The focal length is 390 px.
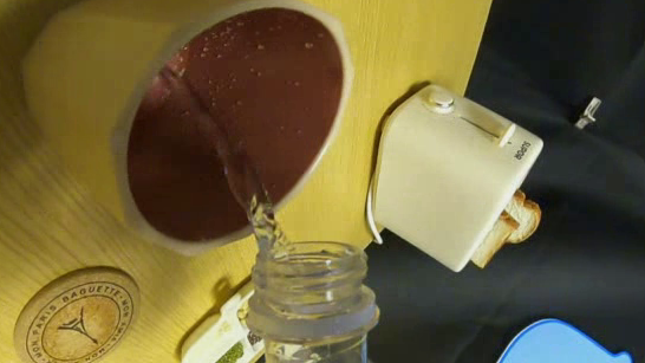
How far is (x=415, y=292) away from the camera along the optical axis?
0.659m

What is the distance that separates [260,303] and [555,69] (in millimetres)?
1129

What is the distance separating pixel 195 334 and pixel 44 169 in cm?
25.3

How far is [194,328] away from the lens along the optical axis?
33.3cm

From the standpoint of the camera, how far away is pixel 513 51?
0.965 m

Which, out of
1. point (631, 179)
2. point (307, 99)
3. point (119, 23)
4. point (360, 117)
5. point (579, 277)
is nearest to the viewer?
point (119, 23)

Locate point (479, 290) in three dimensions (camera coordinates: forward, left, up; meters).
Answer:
(0.659, -0.297, -0.222)

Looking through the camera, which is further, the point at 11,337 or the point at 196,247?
the point at 11,337

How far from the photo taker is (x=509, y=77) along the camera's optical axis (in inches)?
39.94

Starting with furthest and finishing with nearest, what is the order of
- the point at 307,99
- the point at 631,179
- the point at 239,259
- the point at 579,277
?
the point at 631,179 → the point at 579,277 → the point at 239,259 → the point at 307,99

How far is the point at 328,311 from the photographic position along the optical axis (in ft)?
0.282

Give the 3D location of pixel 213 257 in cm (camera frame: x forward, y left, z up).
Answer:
(31.0, 9.2, -7.0)

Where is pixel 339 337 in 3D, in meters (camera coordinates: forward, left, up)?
(0.084, -0.004, -0.042)

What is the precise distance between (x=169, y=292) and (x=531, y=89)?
1090 mm

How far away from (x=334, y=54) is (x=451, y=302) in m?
0.646

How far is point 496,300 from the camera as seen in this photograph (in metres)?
0.643

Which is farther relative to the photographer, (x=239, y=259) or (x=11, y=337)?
(x=239, y=259)

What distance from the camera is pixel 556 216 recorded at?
0.769 metres

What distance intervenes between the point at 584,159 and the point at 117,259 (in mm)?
1063

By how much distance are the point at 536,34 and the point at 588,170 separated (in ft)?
1.515

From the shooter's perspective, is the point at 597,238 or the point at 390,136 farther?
the point at 597,238

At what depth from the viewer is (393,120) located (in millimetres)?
419

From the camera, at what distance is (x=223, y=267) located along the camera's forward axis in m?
0.332
